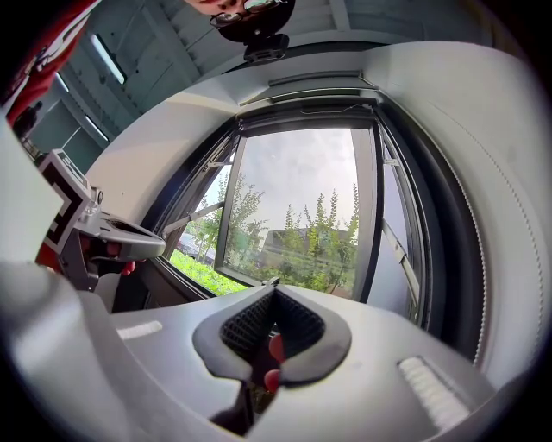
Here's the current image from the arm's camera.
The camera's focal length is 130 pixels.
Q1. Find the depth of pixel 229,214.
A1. 652 millimetres

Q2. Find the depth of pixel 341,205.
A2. 473 millimetres

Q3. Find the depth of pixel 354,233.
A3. 442 millimetres

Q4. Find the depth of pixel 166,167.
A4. 369 millimetres

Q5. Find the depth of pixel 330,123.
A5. 485 millimetres

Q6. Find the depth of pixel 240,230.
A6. 628 millimetres

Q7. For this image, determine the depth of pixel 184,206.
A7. 454 millimetres

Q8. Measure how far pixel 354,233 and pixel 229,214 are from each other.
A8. 576 millimetres

